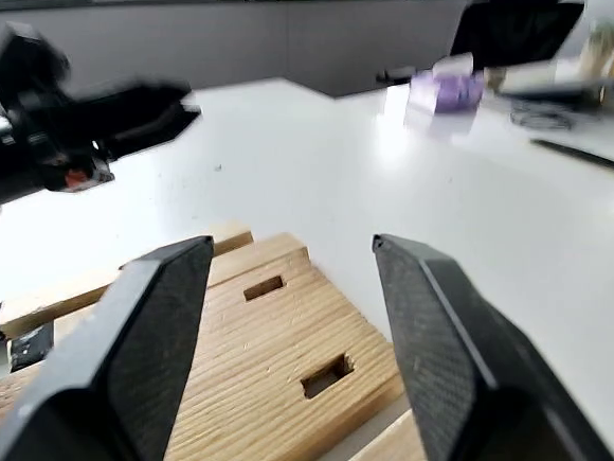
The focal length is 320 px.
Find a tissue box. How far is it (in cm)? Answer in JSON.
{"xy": [433, 92], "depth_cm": 66.1}
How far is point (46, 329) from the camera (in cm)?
22.9
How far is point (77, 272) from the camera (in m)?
0.28
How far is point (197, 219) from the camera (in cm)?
37.9
